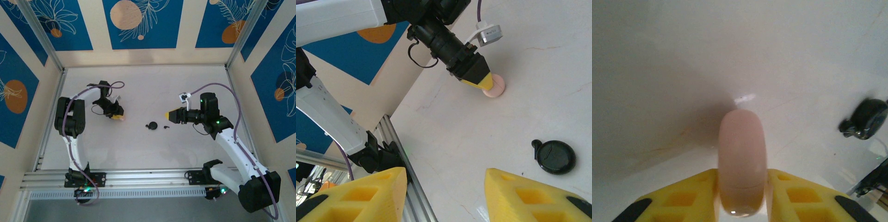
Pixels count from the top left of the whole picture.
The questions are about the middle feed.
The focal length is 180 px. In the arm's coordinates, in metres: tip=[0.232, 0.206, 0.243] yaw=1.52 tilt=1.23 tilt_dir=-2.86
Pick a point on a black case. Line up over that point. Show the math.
Black case: pixel (554, 156)
Spot straight below the gripper: (567, 218)
Gap right in the image ≈ 0.014 m (measured in the arm's xy plane; from this camera angle, the point appears left of the landing spot)
Gap up in the image ≈ 0.073 m
Image right, in the arm's axes = (cos(yaw), sin(yaw)) = (cos(1.52), sin(1.52)) = (0.051, 0.999)
Image up, in the arm's axes = (-sin(yaw), cos(yaw)) = (-0.999, 0.051)
Move = gap right * image right + gap up * image up = 0.014 * (0.051, 0.999) + 0.073 * (-0.999, 0.051) = (-0.072, 0.018) m
New position = tip + move = (0.232, 0.206) + (-0.072, 0.018) = (0.160, 0.224) m
Distance to move = sqrt((-0.072)^2 + 0.018^2) = 0.074 m
Lined up before the move (within 0.02 m)? 0.074 >= 0.02, so no
